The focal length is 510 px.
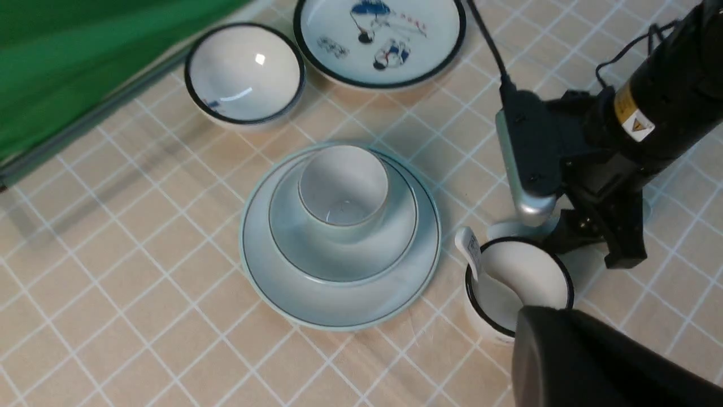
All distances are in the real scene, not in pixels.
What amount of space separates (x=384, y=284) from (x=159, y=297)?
0.20 metres

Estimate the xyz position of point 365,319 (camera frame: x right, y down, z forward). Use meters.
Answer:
(0.001, 0.092, 0.427)

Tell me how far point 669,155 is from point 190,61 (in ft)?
1.33

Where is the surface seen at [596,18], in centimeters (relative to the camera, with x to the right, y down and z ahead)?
(27.3, -22.4, 60.0)

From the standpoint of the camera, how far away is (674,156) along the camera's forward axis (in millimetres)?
320

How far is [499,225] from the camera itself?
0.48m

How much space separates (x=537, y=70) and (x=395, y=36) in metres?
0.16

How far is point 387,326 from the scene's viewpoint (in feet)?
1.43

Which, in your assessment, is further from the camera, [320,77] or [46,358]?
[320,77]

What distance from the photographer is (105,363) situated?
0.42 m

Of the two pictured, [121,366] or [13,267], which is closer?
[121,366]

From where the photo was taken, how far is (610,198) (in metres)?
0.36

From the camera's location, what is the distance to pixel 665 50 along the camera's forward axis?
0.29 m

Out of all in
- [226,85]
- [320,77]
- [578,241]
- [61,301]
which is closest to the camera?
[578,241]

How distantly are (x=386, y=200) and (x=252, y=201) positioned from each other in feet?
0.47

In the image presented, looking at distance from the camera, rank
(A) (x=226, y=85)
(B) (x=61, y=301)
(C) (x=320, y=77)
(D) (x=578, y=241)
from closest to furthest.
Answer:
1. (D) (x=578, y=241)
2. (B) (x=61, y=301)
3. (A) (x=226, y=85)
4. (C) (x=320, y=77)

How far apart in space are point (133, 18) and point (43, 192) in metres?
0.19

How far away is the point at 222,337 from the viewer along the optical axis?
430 mm

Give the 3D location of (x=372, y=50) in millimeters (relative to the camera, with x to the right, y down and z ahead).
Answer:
(10, -178, 568)

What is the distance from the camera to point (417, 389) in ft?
1.35

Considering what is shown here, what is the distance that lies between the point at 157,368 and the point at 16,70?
0.30 m

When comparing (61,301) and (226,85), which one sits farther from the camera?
(226,85)

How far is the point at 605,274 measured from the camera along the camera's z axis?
45.8 centimetres
